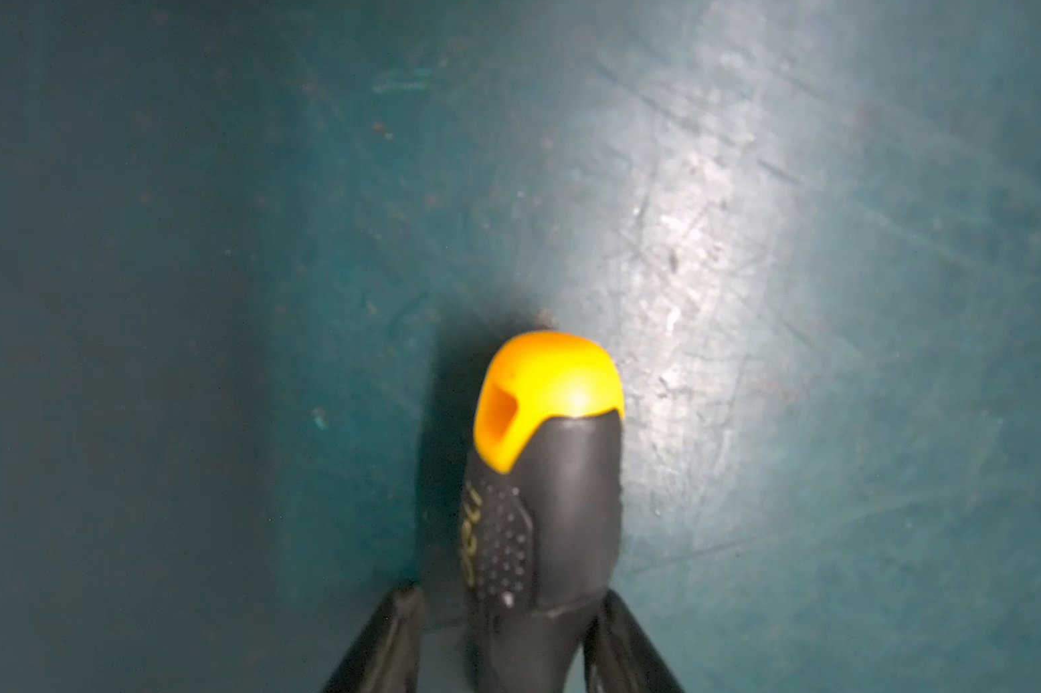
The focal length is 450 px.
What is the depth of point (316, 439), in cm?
8.7
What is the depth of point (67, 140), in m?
0.073
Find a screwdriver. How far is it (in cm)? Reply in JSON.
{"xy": [539, 491], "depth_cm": 7.2}
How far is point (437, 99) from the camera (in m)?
0.076
